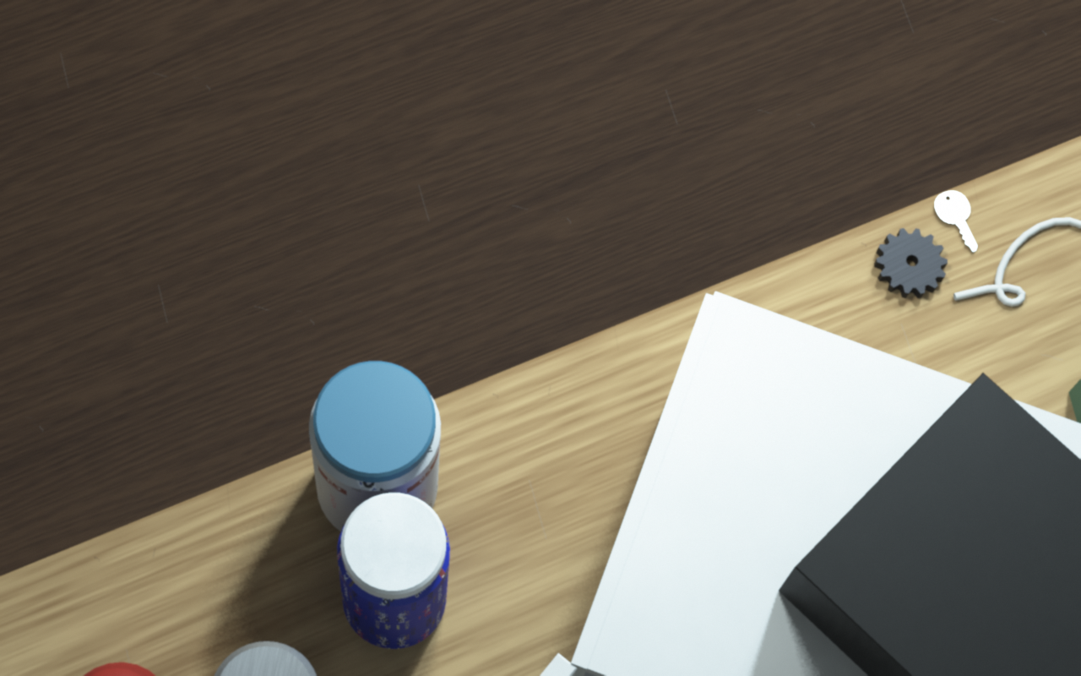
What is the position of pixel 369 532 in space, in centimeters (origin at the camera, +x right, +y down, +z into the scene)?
(-10.3, 11.8, 127.4)

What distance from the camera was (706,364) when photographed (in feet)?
4.200

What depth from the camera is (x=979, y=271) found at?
152.1 cm

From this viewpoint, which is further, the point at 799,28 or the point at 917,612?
the point at 799,28

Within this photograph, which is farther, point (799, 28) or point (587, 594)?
point (799, 28)

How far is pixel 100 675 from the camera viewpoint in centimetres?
132.3

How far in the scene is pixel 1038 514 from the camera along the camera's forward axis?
47.23 inches

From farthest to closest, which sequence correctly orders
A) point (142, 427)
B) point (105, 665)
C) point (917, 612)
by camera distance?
point (142, 427)
point (105, 665)
point (917, 612)

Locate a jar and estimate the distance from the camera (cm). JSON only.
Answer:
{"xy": [373, 438], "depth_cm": 129.2}

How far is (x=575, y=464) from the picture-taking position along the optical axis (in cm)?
145.1

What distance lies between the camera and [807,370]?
128.3cm

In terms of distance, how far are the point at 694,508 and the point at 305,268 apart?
1186 millimetres

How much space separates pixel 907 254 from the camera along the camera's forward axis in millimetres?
1511

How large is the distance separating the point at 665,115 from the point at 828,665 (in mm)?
1320

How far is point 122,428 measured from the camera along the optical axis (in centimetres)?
228.6

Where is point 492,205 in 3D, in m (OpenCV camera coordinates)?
(-0.054, -0.151, 2.406)

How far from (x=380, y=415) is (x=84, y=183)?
1.185 metres

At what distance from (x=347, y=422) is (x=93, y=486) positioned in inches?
40.84
